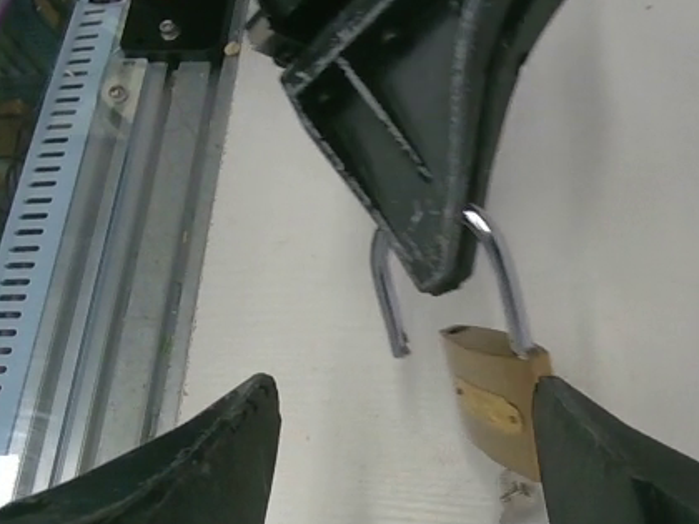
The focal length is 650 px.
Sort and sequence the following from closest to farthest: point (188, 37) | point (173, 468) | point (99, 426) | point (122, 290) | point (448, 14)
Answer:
point (173, 468)
point (448, 14)
point (99, 426)
point (122, 290)
point (188, 37)

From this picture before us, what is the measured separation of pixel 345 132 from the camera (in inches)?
8.72

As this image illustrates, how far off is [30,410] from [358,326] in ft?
0.595

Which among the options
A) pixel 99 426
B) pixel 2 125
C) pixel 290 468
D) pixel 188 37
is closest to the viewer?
pixel 290 468

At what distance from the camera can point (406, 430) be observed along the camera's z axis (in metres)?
0.322

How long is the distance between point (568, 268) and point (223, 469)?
289mm

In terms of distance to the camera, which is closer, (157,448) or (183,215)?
(157,448)

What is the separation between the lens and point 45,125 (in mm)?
449

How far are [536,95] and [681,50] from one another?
3.97 inches

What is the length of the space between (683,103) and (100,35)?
1.287 feet

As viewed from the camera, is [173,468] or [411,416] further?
[411,416]

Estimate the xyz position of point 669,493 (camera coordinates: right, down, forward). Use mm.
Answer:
(40, 29, 75)

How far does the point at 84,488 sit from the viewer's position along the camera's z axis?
85 mm

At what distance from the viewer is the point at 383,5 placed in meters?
0.199

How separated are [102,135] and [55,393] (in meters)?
0.170

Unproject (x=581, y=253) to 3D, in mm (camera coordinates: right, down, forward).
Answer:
(130, -5, 353)

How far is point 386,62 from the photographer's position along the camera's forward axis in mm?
211

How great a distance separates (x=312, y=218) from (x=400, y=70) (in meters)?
0.184

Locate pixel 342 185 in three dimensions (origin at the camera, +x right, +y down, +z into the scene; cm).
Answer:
(-0.4, -4.5, 39.4)

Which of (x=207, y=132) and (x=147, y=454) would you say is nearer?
(x=147, y=454)

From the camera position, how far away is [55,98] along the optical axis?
18.04 inches

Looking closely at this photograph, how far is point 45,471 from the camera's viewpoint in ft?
1.121

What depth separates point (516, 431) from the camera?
221 millimetres
